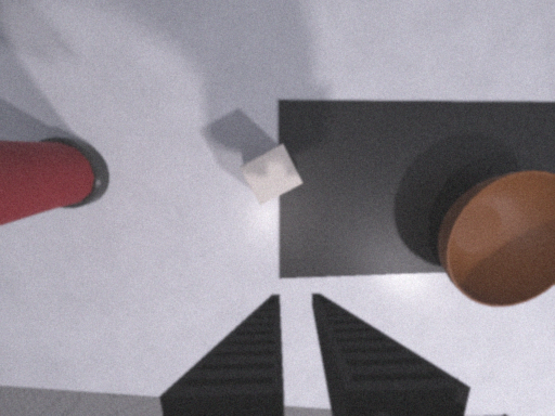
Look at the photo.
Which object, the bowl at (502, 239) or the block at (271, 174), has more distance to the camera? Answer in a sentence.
Between the block at (271, 174) and the bowl at (502, 239), the one that lies farther from the camera is the bowl.

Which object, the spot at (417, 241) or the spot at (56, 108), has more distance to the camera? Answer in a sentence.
Between the spot at (56, 108) and the spot at (417, 241), the one that lies farther from the camera is the spot at (417, 241).

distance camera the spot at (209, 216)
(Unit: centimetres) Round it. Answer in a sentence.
In this image, the depth of the spot at (209, 216) is roughly 35 centimeters.

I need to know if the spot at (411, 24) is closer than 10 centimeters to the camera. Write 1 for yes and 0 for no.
0

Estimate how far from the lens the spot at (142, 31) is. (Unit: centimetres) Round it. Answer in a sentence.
The camera is separated from the spot at (142, 31) by 30 centimeters.

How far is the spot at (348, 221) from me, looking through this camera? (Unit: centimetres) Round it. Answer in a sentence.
From the viewpoint of this photo, the spot at (348, 221) is 36 centimeters away.

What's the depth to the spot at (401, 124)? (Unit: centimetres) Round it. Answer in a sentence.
The z-distance from the camera to the spot at (401, 124) is 34 centimeters.

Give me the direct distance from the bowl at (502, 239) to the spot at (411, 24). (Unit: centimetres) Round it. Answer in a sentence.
The direct distance between the bowl at (502, 239) and the spot at (411, 24) works out to 34 centimeters.

